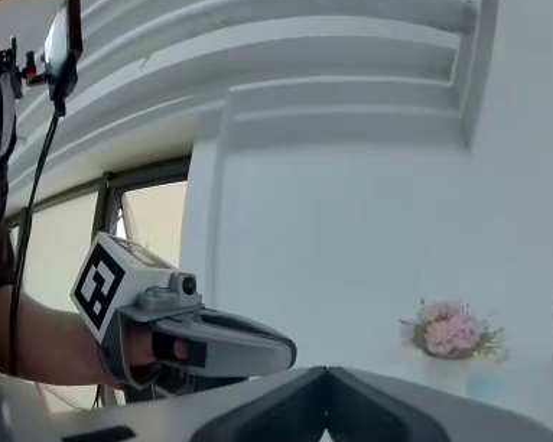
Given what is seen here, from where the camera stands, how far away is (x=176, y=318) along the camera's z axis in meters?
0.170

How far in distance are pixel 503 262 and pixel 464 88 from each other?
0.679 meters

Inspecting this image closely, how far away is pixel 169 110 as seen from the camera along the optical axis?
969 millimetres

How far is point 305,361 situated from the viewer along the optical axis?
584 millimetres

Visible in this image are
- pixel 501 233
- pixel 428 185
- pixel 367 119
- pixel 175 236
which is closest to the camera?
pixel 501 233

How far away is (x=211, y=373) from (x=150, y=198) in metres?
1.380

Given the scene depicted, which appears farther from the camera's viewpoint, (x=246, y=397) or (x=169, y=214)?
(x=169, y=214)

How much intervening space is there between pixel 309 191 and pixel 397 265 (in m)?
0.374

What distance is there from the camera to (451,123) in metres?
0.676

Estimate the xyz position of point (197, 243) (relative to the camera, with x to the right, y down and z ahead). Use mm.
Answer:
(-271, 70, 746)

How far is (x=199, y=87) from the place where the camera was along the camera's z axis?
1010 millimetres

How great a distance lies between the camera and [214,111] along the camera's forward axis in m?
0.885

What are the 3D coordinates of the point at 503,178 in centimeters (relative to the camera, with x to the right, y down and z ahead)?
(64.6, -16.5, 44.0)

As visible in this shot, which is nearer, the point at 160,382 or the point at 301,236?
the point at 160,382

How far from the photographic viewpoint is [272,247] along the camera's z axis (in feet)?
2.325

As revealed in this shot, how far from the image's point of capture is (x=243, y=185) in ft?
2.614

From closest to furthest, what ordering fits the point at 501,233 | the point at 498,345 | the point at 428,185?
1. the point at 498,345
2. the point at 501,233
3. the point at 428,185

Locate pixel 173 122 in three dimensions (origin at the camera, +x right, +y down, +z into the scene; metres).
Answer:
(-0.462, -0.445, 0.958)

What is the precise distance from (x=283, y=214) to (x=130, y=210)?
1240mm

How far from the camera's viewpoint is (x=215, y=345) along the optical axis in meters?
0.140

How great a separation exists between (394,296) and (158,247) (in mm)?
1207

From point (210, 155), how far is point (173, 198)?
1.778 ft

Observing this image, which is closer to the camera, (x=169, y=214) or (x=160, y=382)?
(x=160, y=382)
